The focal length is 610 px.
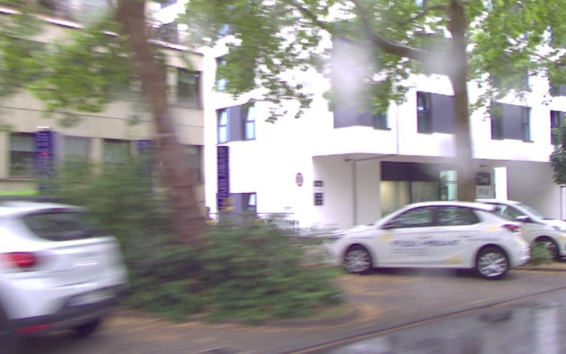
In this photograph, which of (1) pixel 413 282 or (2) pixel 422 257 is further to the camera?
(2) pixel 422 257

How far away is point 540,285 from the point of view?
10.8m

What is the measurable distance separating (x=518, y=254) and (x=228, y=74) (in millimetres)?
12737

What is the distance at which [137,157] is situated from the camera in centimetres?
959

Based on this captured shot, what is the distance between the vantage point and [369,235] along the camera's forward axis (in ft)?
40.6

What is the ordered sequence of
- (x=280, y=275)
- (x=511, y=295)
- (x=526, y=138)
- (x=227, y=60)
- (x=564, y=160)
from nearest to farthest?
(x=280, y=275) < (x=511, y=295) < (x=227, y=60) < (x=564, y=160) < (x=526, y=138)

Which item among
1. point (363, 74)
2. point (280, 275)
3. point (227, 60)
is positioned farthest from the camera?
point (363, 74)

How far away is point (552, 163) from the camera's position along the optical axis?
41799mm

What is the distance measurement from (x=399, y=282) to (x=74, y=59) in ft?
27.5

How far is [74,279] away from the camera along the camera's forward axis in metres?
5.75

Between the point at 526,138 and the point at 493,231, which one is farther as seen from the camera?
the point at 526,138

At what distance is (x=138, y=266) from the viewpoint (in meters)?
8.36

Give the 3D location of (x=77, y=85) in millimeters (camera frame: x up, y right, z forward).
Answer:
(2007, -4655, 13468)

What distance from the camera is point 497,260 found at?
11633 millimetres

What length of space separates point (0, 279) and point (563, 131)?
118 ft

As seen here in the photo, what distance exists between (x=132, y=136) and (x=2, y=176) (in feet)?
37.1

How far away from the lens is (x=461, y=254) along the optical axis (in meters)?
11.8

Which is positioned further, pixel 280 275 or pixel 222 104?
pixel 222 104

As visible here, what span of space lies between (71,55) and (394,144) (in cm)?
2009

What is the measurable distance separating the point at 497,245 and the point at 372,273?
2.44 meters

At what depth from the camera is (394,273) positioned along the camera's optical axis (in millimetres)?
12401

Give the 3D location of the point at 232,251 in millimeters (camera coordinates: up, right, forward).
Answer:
(-912, -659, 7673)

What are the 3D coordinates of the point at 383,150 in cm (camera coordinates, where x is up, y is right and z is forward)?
(124, 484, 2998)
